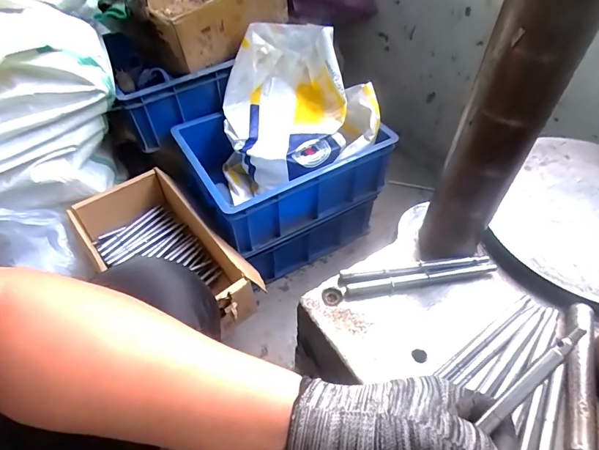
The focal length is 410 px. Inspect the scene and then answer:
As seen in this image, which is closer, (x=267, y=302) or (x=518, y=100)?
(x=518, y=100)

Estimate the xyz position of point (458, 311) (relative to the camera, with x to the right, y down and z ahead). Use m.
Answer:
(0.163, 0.088, 0.419)

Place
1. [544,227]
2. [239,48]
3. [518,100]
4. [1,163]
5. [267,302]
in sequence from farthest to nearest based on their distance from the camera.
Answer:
[267,302] → [239,48] → [1,163] → [544,227] → [518,100]

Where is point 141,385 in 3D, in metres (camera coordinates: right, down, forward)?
(-0.106, 0.108, 0.273)

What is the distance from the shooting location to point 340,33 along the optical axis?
115.0cm

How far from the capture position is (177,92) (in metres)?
0.820

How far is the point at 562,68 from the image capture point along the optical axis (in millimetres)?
289

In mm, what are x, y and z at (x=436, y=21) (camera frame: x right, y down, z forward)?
(339, -505, 1015)

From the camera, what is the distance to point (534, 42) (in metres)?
0.272

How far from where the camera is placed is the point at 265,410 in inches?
10.40

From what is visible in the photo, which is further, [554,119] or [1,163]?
[554,119]

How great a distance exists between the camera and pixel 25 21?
69.8cm

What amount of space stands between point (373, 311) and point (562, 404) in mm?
177

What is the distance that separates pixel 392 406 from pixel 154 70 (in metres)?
0.780

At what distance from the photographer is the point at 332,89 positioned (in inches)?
33.75

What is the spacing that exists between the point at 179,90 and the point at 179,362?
673 millimetres

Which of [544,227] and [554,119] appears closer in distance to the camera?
[544,227]

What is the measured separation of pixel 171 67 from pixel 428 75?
67.6 centimetres

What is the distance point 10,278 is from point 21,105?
0.525m

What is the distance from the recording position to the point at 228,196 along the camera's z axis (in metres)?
0.914

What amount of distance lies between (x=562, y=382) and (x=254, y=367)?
0.900ft

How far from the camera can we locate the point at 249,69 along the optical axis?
2.751 ft

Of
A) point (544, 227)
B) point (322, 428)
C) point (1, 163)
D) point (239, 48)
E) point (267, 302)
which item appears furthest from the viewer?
point (267, 302)
